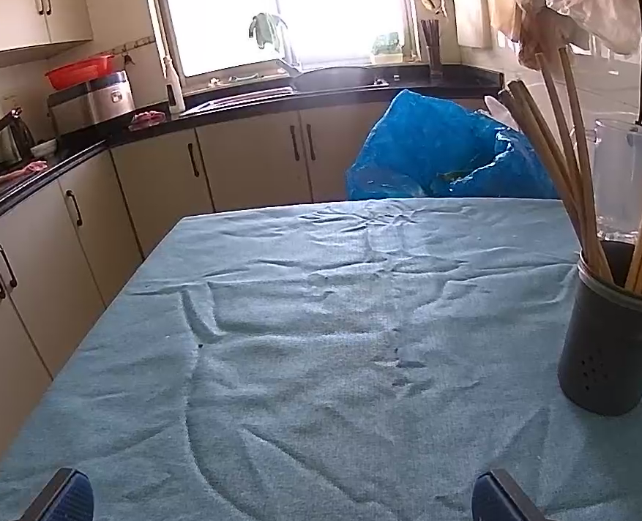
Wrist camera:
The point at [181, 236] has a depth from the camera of 0.62 m.
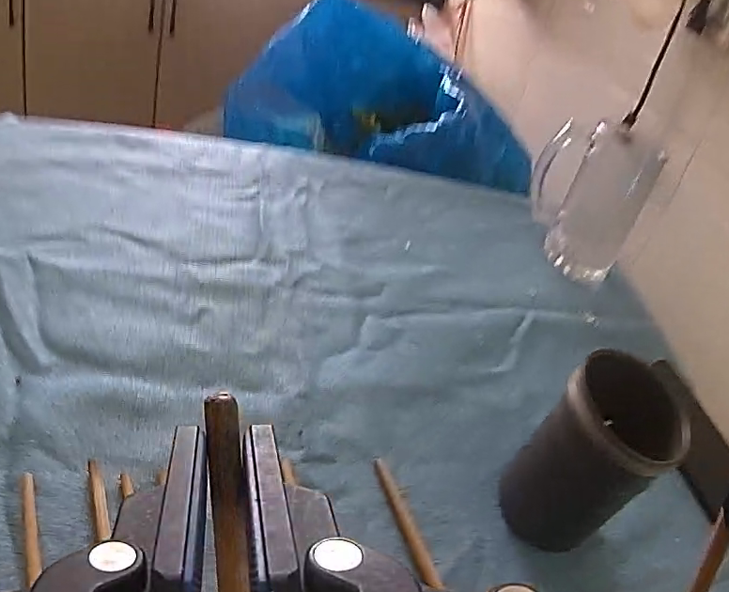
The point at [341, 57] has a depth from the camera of 0.80 m.
